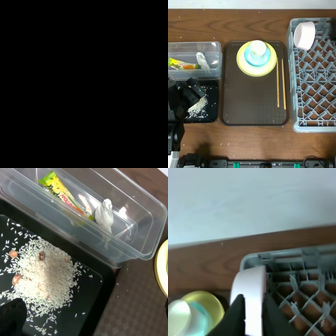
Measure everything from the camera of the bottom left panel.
For alignment with the wrapper at (61, 194), what lateral step should the arm take? Answer in mm. No need to be exact. Tell me briefly.
Approximately 72 mm to the left.
Please tell me how far I should go up or down in the tool frame to center on the wrapper at (61, 194). Answer in mm. No need to be exact. Answer in a sentence.
It's 42 mm up.
How much does the wrist need to advance for the fingertips to be even with the wrapper at (61, 194)? Answer in mm. No need to be exact. Tell me briefly.
Roughly 272 mm.
